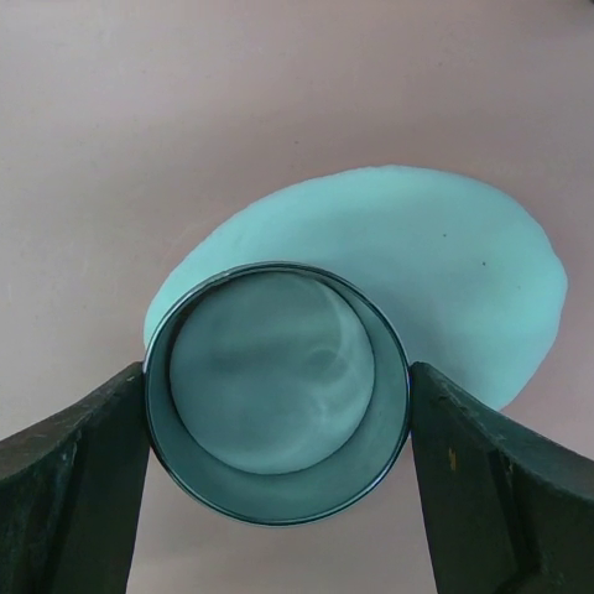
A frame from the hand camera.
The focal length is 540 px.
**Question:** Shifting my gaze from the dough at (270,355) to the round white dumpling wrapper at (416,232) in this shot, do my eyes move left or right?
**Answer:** Right

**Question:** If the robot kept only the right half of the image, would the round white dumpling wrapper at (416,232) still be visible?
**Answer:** Yes

